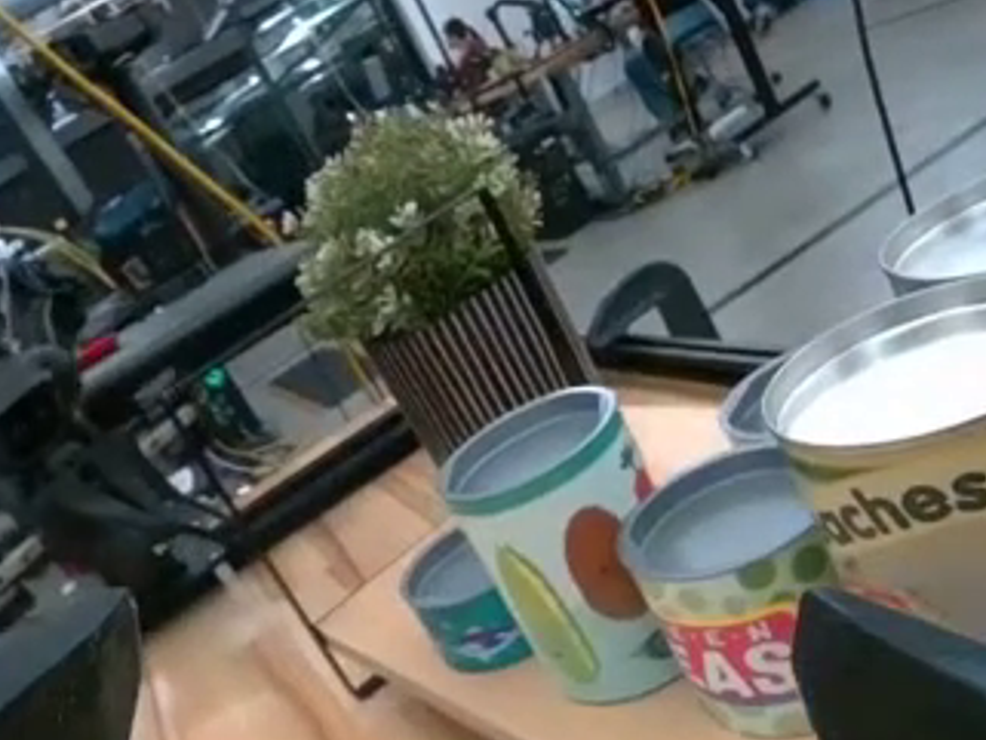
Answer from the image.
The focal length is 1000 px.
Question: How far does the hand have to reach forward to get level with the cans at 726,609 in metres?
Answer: 0.137

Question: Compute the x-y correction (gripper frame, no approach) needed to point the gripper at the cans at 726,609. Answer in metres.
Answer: right 0.077; down 0.074

